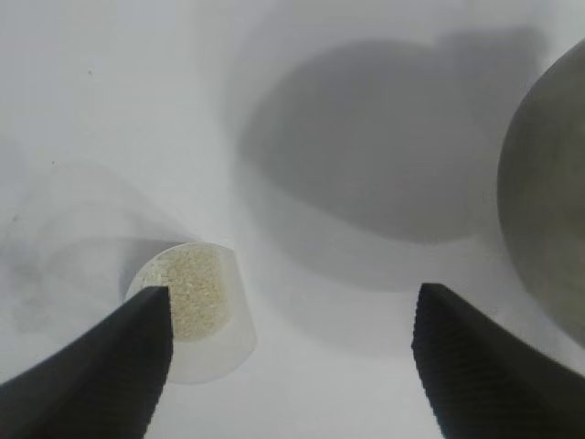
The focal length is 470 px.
From the camera, how far is the spot at pixel column 115, row 105?
roughly 0.315 m
Is it the case that the spot at pixel column 9, row 391 is closer to the camera than the spot at pixel column 111, row 128?
yes
Could you estimate how far the spot at pixel column 78, row 207 is from the camera?
roughly 0.306 m
How far does the spot at pixel column 364, row 271 lie from the point of view of this shot?
roughly 0.356 m
Which sits further from the lens, the spot at pixel column 377, row 79 or the spot at pixel column 23, row 332?
the spot at pixel column 377, row 79
Work out how far the spot at pixel column 111, row 128 is from the spot at pixel column 78, row 207.
roughly 0.056 m
